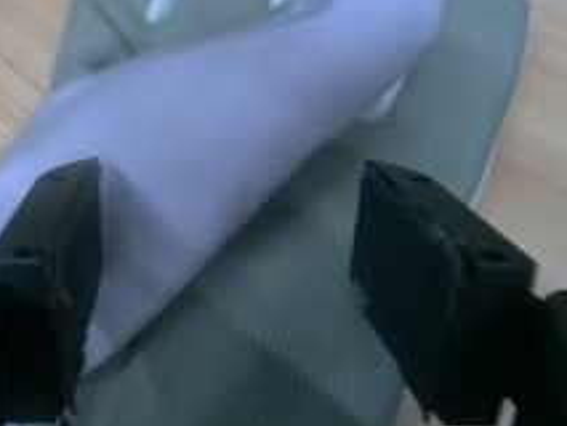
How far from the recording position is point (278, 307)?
0.110 metres

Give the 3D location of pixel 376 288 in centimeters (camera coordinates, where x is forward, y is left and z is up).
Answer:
(9.5, -1.4, -1.2)

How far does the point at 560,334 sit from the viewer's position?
0.068 metres

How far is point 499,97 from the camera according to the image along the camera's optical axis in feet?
0.498

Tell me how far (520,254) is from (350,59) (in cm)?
4.5

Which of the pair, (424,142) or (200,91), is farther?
(424,142)

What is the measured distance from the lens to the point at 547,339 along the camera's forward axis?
7.0 centimetres

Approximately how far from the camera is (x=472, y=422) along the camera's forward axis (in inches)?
3.20

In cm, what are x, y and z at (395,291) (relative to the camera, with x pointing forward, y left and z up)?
(8.9, -1.6, -1.1)

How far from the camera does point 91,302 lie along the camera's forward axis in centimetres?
8.6

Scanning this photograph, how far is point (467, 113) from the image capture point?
140 millimetres

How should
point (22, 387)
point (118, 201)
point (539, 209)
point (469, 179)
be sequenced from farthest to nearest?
point (539, 209) > point (469, 179) > point (118, 201) > point (22, 387)

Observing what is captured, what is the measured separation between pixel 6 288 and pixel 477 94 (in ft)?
0.387

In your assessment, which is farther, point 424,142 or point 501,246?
point 424,142

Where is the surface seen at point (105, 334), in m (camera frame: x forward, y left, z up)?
(0.096, 0.030, -0.021)

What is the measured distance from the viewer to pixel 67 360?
0.235 feet

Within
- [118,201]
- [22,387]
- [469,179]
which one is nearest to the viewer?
[22,387]

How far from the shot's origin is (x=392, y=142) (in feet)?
0.437

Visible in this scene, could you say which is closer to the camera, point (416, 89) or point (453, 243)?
point (453, 243)

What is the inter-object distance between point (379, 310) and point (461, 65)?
0.271 ft

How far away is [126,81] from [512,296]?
0.217 ft

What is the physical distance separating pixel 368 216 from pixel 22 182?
5.8cm

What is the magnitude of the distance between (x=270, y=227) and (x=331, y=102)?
0.091 ft
